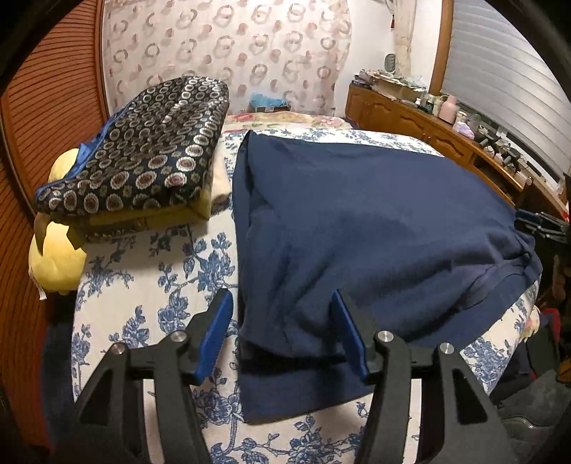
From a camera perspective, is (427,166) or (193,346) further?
(427,166)

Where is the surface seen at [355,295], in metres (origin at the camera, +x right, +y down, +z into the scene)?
(0.050, 0.040, 0.142)

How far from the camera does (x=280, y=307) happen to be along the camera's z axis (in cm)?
12.5

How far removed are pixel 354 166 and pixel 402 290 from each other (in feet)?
0.64

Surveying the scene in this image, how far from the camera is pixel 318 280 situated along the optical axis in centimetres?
14.5

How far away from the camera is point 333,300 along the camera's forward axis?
112 mm

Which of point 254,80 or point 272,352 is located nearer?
point 272,352

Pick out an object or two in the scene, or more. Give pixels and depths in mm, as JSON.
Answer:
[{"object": "patterned cushion", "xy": [143, 157], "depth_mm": 146}, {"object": "floral bedspread", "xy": [150, 307], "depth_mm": 134}]

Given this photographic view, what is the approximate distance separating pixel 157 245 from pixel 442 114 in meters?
1.97

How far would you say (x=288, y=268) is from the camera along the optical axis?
0.14m

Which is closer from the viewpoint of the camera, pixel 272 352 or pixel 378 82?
pixel 272 352

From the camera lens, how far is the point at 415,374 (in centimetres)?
6.1

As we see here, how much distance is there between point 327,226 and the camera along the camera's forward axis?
177 mm

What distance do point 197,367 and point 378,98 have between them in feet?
7.02

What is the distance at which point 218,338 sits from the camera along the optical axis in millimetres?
89

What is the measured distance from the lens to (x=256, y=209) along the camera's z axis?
0.18 meters

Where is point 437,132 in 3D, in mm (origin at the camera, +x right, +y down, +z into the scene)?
(1047, -712, 1095)

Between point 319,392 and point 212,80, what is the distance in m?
0.43
